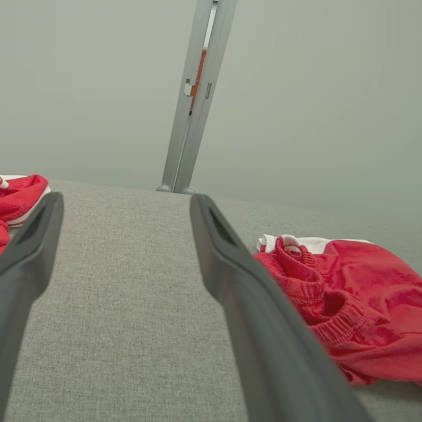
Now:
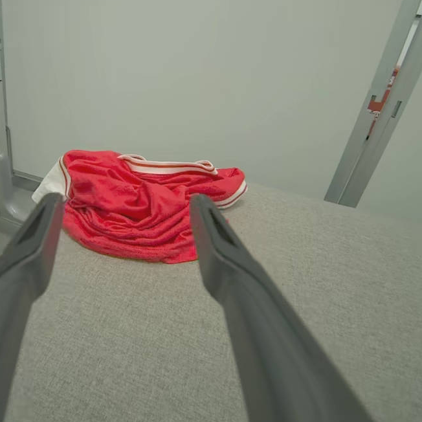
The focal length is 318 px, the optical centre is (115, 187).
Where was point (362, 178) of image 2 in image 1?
[189, 159]
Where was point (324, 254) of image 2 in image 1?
[129, 261]
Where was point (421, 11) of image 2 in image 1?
out of view
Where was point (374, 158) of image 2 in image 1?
[196, 138]
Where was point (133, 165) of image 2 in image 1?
out of view
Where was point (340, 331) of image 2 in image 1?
[131, 366]
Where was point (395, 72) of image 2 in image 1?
[201, 55]
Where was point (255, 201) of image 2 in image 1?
[68, 207]
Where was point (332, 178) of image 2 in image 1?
[165, 161]
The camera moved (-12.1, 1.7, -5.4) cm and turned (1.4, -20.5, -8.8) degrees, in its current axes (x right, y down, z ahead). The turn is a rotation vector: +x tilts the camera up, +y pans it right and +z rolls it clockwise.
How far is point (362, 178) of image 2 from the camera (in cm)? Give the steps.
Same point in image 1: (189, 159)
Lens distortion: too large to triangulate
Depth ≈ 71.7 cm
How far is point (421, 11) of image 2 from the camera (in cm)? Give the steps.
Same point in image 1: out of view, so can't triangulate
Depth ≈ 57.0 cm
